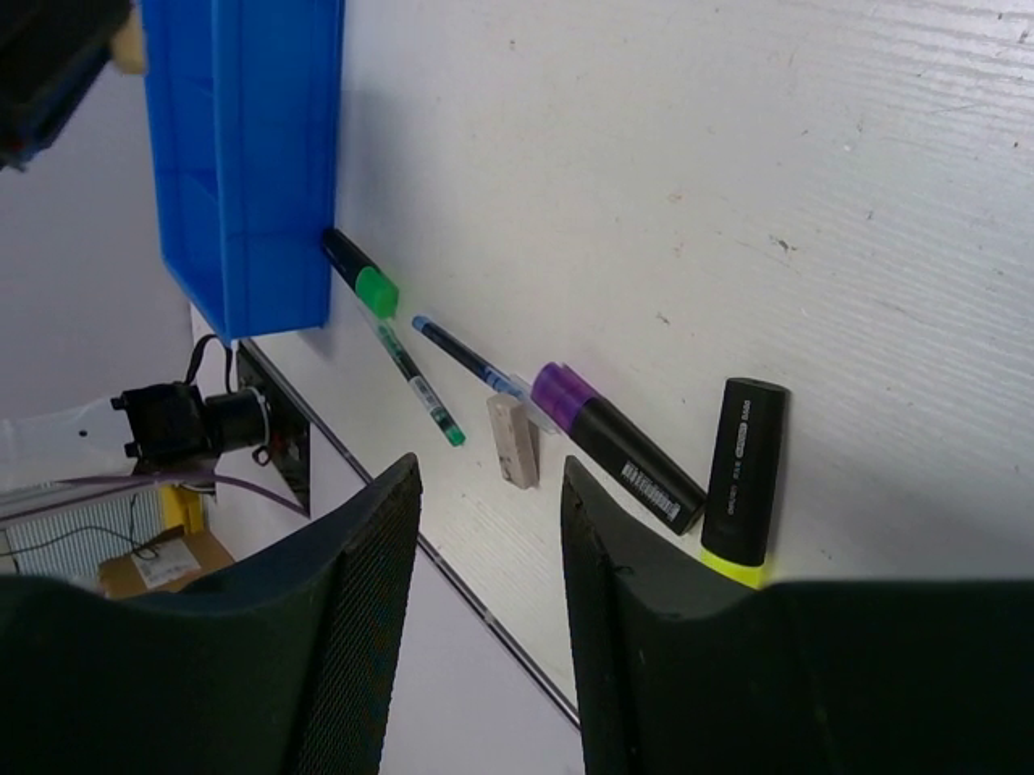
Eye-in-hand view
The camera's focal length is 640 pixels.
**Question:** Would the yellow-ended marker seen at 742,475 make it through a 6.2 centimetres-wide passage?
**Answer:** Yep.

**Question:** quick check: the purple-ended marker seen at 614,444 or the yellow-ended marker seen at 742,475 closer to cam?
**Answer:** The yellow-ended marker is nearer the lens.

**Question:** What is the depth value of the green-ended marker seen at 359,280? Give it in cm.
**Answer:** Roughly 45.6 centimetres.

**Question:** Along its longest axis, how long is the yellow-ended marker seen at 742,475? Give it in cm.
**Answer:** I'd say 7.5 centimetres.

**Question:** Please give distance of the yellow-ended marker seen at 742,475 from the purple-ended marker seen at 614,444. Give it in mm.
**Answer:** Straight line: 65 millimetres.

